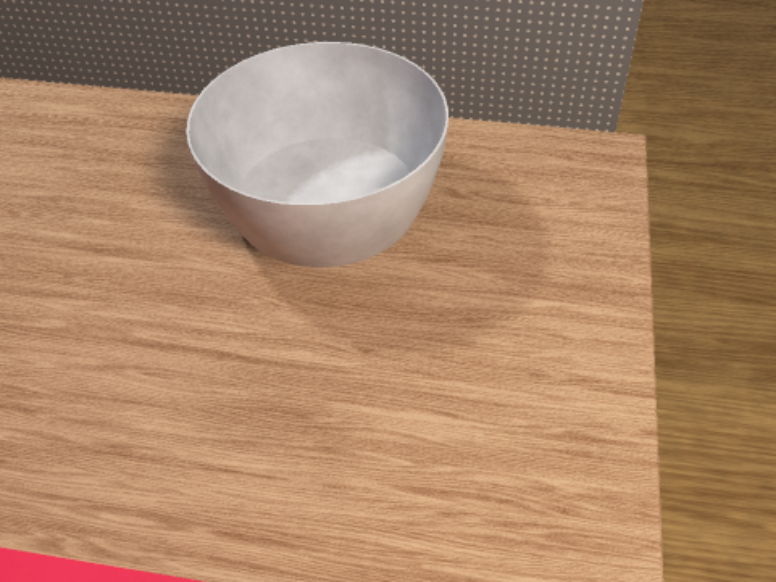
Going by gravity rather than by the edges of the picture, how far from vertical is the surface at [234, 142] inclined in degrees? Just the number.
18
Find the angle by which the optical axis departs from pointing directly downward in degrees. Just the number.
41
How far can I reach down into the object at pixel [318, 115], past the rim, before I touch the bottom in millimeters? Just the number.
111
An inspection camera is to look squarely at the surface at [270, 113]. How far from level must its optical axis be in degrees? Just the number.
17
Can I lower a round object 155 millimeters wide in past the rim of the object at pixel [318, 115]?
Yep
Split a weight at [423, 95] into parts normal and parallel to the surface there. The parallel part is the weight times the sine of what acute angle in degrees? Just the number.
82
